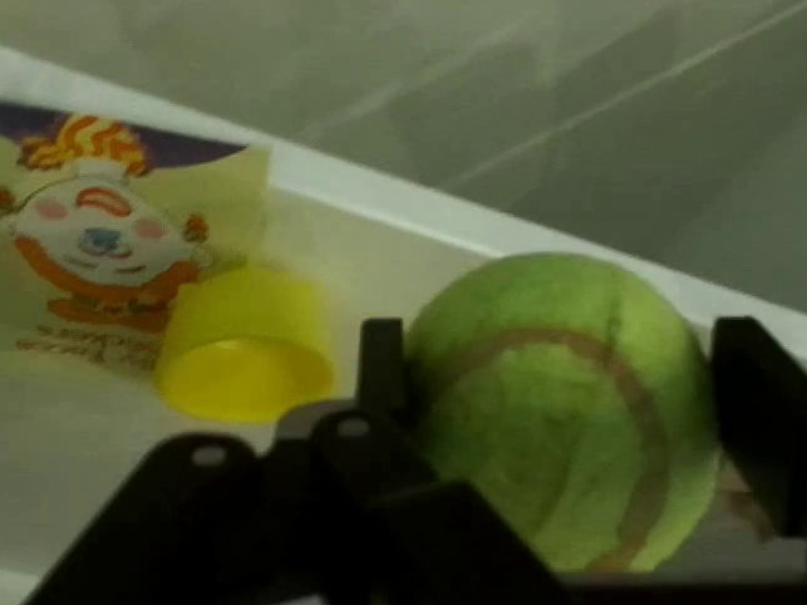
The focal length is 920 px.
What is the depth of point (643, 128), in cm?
62.0
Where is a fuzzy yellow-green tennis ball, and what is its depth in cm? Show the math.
Position in the image: (555, 355)
Edge pixels: (440, 292), (703, 513)
Size in the image = sqrt((703 - 440)**2 + (513 - 292)**2) = 344 px
Actual size ~ 5.7 cm
Depth = focal length * actual size / size in the image = 920 * 5.7 / 344 = 15.2 cm
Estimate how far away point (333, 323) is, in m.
0.329
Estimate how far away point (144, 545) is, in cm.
9.9
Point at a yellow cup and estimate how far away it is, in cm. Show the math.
Position in the image: (242, 364)
Edge pixels: (163, 343), (328, 343)
Size in the image = 328 - 163 = 165 px
Actual size ~ 5.2 cm
Depth = focal length * actual size / size in the image = 920 * 5.2 / 165 = 29.0 cm
